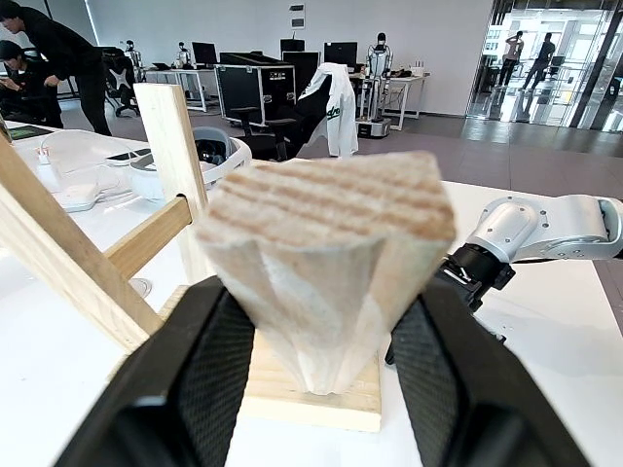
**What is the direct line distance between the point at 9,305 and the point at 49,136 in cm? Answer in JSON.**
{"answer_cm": 112.5}

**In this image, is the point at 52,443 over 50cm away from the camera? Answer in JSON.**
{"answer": false}

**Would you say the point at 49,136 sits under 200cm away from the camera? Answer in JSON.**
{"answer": true}

